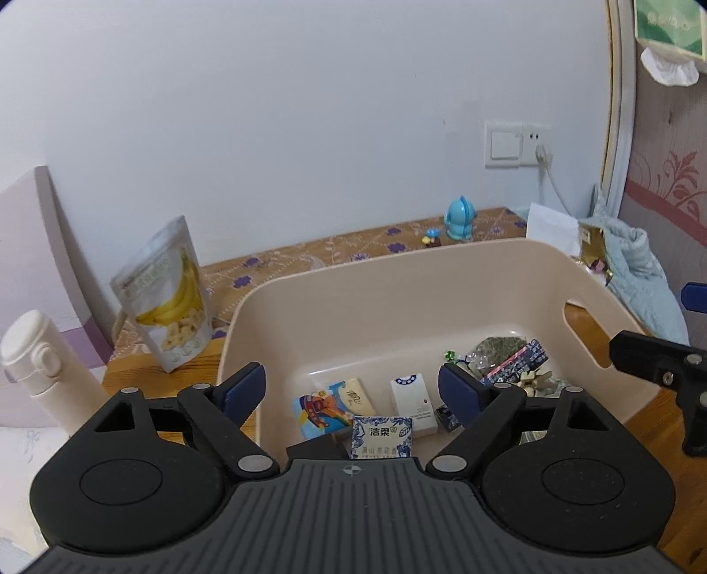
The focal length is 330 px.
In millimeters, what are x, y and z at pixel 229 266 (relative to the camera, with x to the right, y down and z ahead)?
(-214, -40, 538)

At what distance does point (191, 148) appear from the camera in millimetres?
434

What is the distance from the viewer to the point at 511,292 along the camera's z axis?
31.9cm

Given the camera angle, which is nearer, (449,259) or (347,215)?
(449,259)

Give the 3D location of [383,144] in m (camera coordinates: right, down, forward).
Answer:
(0.049, -0.239, 0.505)

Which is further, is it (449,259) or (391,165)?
(391,165)

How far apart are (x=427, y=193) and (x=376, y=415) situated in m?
0.42

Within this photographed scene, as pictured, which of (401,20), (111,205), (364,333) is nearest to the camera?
(364,333)

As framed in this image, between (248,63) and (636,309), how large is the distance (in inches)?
28.48

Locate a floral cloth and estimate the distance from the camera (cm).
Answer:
(354, 247), 53.7 cm

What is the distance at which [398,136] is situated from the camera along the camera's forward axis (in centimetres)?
50.1

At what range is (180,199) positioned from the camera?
1.555 feet

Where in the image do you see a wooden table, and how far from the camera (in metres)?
(128,375), 0.353 metres

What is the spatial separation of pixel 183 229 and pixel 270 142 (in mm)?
208

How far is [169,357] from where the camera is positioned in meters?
0.35

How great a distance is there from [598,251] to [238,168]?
54.2 cm

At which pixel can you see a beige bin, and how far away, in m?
(336, 300), 0.297 m

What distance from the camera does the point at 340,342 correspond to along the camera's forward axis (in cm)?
32.4

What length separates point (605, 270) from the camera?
1.086ft

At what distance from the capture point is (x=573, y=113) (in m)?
0.53
